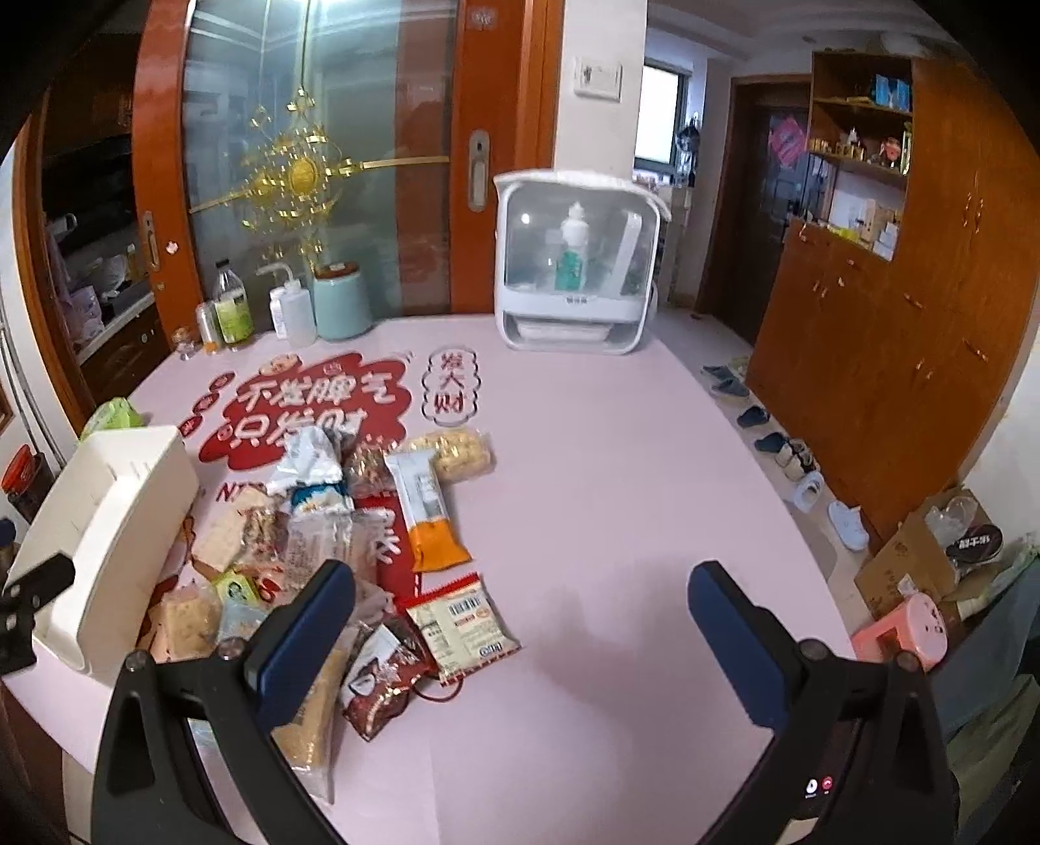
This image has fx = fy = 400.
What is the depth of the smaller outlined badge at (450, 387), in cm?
59.3
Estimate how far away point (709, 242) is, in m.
2.618
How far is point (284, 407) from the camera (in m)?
0.518
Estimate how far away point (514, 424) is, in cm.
50.9
